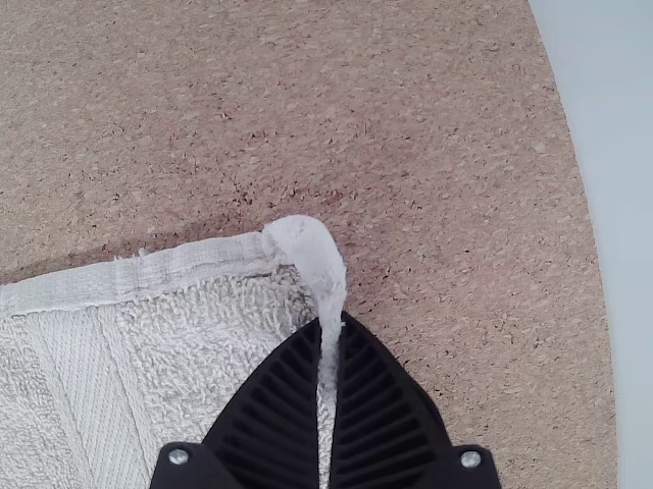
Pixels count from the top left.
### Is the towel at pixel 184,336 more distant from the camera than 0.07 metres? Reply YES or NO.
YES

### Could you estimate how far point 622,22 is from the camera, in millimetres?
125 millimetres

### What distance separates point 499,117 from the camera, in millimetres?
126 millimetres

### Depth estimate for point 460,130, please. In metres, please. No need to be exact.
0.13 metres

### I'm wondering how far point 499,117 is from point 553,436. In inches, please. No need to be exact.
3 inches

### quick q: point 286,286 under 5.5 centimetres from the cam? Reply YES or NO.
NO

